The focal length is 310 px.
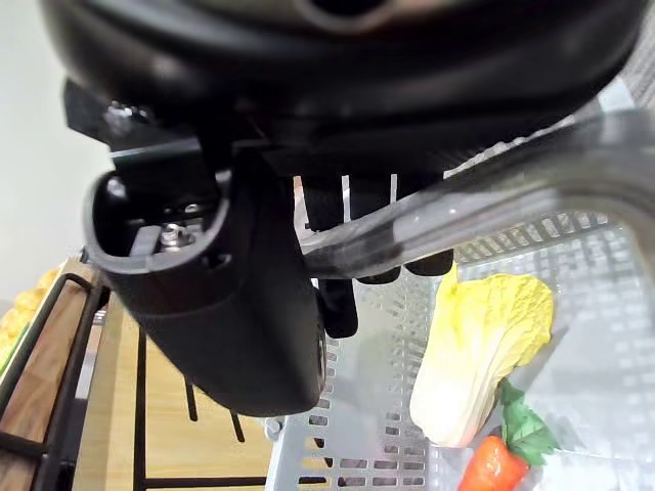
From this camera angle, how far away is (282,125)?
54 mm

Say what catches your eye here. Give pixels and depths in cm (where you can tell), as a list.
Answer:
- pale yellow-white cabbage (481,349): 27.1 cm
- clear plastic basket handle (491,194)

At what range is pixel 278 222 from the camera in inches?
2.69

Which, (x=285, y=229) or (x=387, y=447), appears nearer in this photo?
(x=285, y=229)

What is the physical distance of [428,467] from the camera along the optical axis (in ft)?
0.999

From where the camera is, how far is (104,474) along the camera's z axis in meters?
0.387

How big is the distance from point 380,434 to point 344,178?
25.8 centimetres

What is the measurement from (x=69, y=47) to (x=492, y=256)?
34.9 cm

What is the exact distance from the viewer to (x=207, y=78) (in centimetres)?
4.6

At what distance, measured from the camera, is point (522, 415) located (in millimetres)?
269

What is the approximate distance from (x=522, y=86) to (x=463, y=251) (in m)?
0.298

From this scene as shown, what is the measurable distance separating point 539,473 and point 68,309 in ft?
2.424

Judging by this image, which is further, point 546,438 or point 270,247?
point 546,438

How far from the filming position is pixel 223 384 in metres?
0.074

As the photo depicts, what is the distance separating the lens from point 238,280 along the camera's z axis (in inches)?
2.24

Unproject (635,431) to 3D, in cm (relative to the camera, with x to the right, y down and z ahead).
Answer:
(22.0, 13.4, 22.5)

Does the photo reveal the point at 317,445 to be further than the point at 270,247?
Yes

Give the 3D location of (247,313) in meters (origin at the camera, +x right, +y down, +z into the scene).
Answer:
(-0.017, 0.012, 0.061)
